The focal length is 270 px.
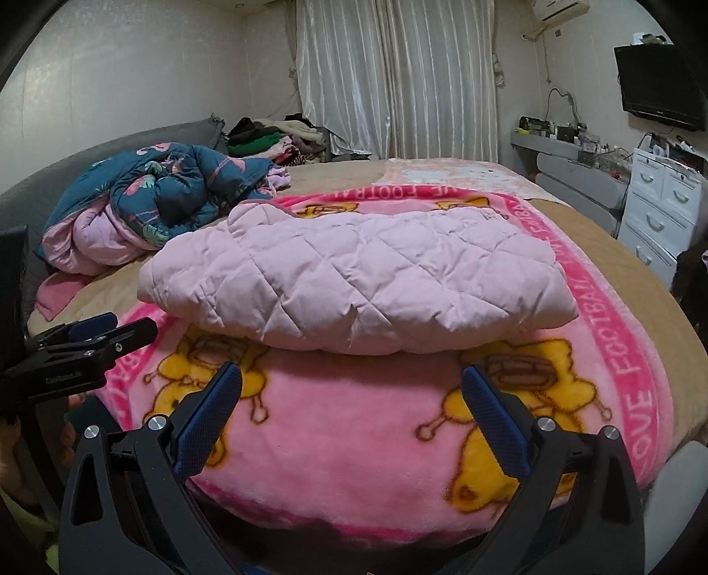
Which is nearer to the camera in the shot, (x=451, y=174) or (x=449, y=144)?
(x=451, y=174)

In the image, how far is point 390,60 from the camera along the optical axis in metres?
2.01

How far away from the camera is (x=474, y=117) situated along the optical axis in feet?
7.33

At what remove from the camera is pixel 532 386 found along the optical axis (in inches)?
9.05

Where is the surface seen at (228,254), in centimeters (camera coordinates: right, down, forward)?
(-16.4, -4.8, 33.4)

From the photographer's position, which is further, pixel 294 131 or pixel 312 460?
pixel 294 131

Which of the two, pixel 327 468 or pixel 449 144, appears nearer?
pixel 327 468

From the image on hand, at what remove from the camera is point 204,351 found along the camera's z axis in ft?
1.08

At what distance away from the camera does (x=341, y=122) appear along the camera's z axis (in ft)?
8.37

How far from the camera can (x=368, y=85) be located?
7.285ft

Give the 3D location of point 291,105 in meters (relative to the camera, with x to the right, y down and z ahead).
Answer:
(-0.681, -2.085, 2.492)

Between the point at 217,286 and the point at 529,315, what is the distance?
0.33 m

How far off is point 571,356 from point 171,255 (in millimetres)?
558

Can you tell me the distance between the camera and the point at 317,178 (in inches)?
52.63

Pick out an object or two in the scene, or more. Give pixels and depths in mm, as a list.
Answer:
- curtain (398, 75): 2097 mm

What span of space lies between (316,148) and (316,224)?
7.975 ft

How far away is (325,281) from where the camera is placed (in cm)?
27.8

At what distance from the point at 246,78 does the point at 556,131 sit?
3419 millimetres
